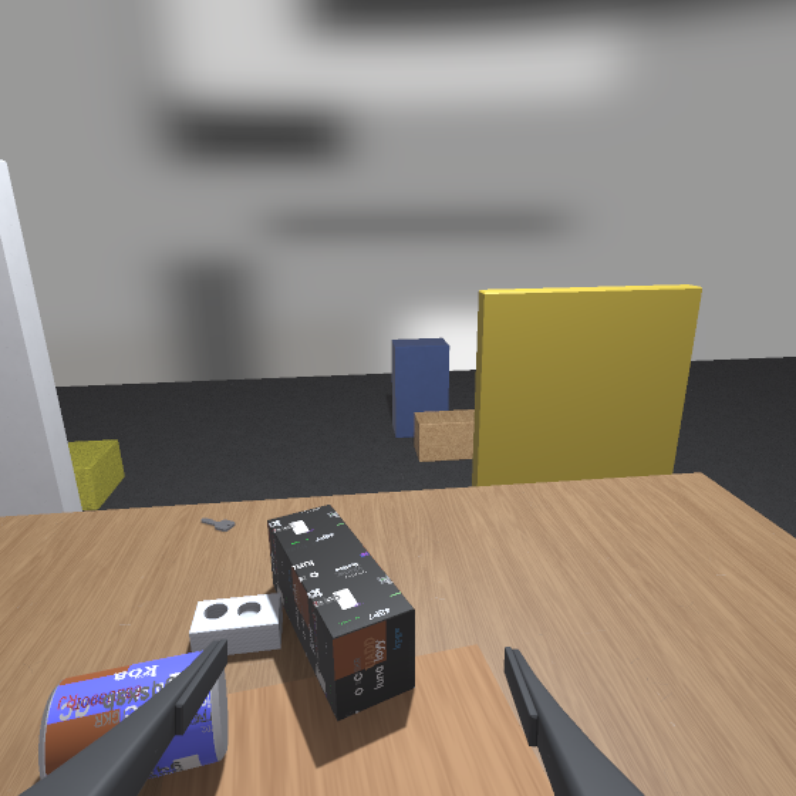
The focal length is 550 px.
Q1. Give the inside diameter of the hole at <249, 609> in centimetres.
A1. ~2.2 cm.

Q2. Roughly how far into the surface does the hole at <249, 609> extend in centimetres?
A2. ~0.9 cm.

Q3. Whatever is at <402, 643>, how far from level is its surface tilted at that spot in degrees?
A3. ~90°.

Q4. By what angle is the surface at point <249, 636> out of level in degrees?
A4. ~90°.

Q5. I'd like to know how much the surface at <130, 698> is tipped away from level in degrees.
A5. ~22°.

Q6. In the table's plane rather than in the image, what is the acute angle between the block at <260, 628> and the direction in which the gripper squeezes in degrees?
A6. ~10°.

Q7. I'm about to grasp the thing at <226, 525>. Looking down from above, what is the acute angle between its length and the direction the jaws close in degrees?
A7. ~23°.

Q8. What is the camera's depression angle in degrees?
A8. ~18°.

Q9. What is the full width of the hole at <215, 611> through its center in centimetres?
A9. ~2.2 cm.

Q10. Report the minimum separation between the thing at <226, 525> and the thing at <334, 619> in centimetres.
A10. ~13.6 cm.

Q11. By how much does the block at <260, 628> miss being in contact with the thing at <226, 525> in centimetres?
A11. ~17.0 cm.

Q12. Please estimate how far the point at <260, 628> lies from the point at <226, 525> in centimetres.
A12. ~23.2 cm.

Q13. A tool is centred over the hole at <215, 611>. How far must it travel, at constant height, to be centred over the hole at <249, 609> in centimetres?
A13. ~3.1 cm.

